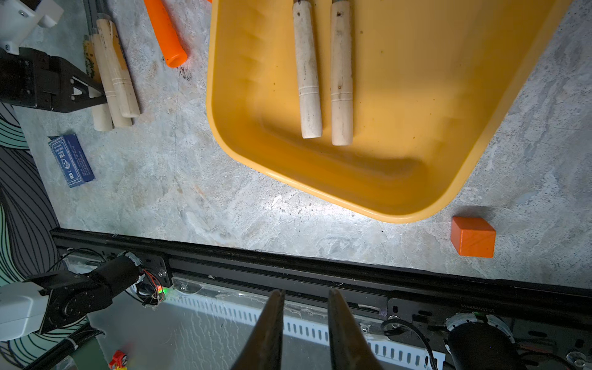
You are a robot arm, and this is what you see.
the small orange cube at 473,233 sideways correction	17.3 centimeters right
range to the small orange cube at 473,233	21.0 centimeters
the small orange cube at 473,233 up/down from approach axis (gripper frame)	4.9 centimeters down
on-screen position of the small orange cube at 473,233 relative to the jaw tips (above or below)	above
